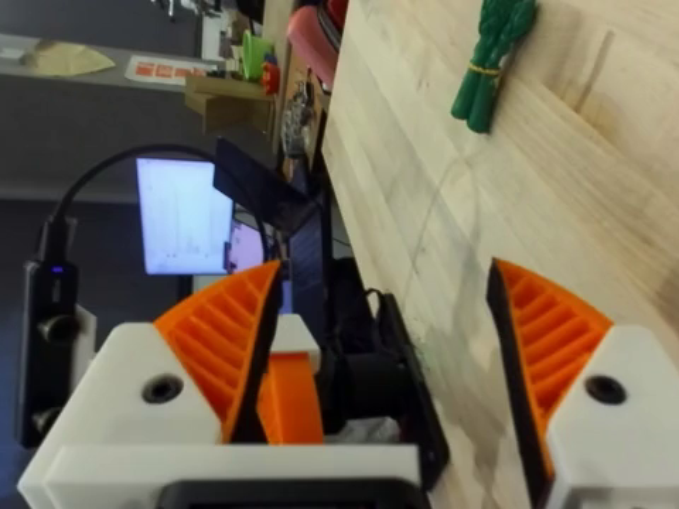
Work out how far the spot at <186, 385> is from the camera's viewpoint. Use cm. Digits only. 11.9
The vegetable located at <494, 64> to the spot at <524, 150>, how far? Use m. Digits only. 0.065
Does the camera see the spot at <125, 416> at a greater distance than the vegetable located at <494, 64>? Nope
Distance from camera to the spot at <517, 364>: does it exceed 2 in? Yep
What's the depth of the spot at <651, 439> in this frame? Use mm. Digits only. 98
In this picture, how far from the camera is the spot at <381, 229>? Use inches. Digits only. 24.5
